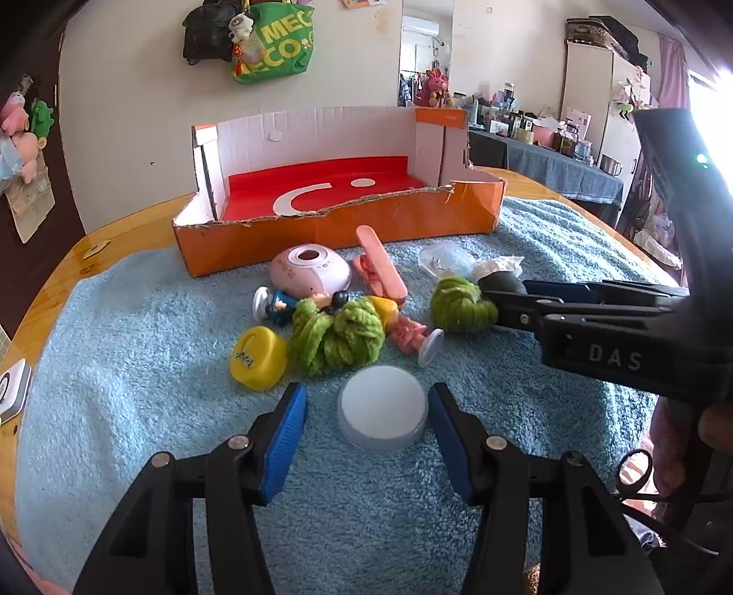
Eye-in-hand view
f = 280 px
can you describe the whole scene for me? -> a black gripper with blue pads is reaching toward a round white cap on a blue towel, with a second black gripper coming in from the right. behind the cap there's a pile of small things, including green yarn-like bundles, a yellow cap and little figures, in front of an open orange and white cardboard box. the towel is on a wooden table in a room with bags hanging on the wall and a cluttered counter at the back.
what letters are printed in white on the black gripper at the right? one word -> das
What's the camera depth reading for point (x=468, y=199)? -> 0.197 metres
Can you tell how far point (x=383, y=532) is from the camera? -> 0.079 metres
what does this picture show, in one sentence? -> two black grippers over a table covered with a blue towel, where small toys and caps sit in front of an open cardboard box.
How far does the camera sit from the white round lid at (x=383, y=410)? -> 0.107 metres
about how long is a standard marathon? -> about 42 kilometres
